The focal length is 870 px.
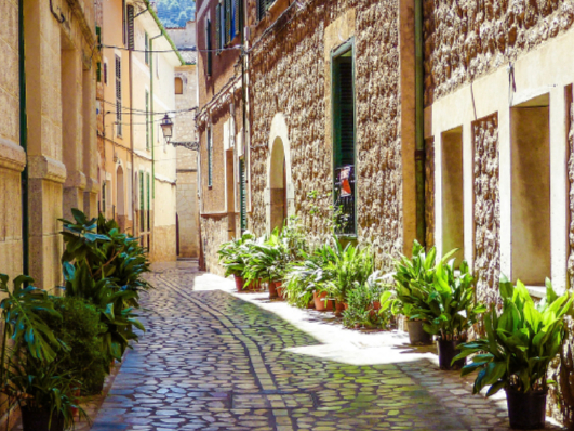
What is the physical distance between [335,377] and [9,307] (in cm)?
324

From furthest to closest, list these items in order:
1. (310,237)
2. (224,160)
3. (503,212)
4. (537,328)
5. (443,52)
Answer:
(224,160) > (310,237) > (443,52) > (503,212) > (537,328)

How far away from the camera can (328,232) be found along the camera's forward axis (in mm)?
12687

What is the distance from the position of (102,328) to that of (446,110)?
393 centimetres

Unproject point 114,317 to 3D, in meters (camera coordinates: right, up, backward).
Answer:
(-1.34, -0.79, -6.78)

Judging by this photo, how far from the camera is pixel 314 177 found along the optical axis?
1343 cm

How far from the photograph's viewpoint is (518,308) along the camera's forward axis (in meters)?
5.66

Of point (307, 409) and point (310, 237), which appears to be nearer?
point (307, 409)

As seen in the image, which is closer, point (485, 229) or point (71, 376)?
point (71, 376)

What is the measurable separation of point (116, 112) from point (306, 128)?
37.4ft

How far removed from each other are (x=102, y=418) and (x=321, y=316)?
5.85 meters

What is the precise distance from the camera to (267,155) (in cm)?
1642

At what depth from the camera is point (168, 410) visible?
6215 millimetres

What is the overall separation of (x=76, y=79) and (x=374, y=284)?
4.09 meters

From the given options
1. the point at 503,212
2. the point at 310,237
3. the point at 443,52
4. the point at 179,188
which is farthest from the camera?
the point at 179,188

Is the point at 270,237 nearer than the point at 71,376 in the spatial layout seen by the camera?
No

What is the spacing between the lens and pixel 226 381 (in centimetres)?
731

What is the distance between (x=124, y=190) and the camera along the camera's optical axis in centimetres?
2518

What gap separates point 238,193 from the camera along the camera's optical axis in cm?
1986

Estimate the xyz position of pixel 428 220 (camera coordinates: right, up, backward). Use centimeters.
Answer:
(152, -5, -929)

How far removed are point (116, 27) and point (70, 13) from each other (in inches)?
577

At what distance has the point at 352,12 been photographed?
11.3 meters

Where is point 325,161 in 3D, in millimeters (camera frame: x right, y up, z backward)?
(569, 781, -12728)
